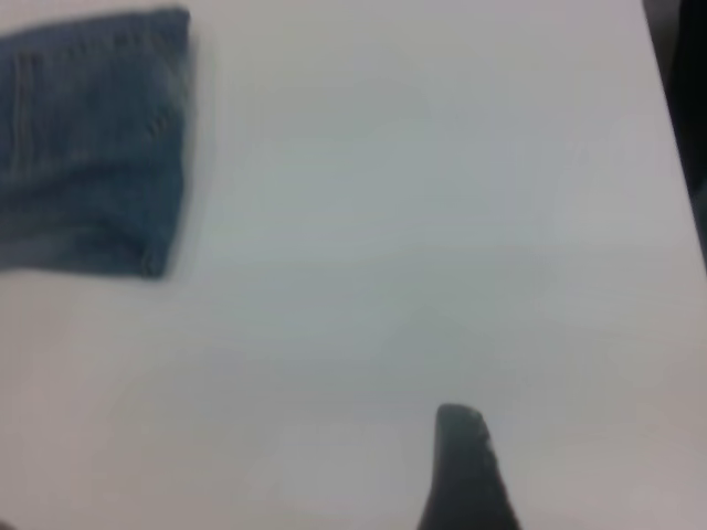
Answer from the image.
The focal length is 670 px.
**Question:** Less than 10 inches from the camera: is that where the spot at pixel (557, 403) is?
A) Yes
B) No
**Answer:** B

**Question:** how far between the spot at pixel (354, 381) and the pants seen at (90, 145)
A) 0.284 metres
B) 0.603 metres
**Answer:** A

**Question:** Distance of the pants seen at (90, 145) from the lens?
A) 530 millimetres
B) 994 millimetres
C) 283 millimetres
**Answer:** A

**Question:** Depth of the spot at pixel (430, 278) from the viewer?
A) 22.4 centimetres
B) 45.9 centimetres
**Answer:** B

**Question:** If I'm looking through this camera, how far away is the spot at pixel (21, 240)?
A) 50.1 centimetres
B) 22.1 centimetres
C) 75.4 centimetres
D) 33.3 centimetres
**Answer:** A

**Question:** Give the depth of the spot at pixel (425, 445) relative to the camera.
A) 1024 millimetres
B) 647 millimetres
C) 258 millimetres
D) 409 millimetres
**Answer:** D

